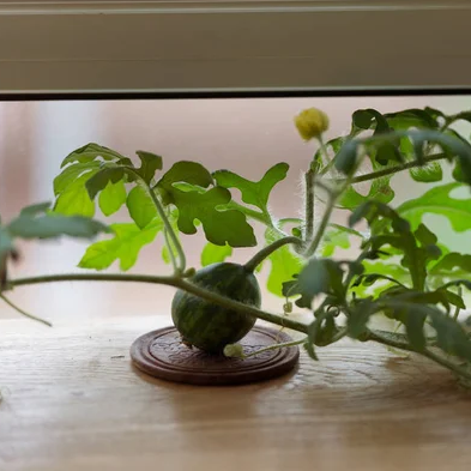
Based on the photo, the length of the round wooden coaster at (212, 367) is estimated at 9.5 centimeters.
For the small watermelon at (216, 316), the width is 5.3 centimeters.
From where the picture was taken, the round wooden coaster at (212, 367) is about 66.5 centimeters away.
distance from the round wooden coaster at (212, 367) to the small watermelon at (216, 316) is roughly 2.9 centimeters
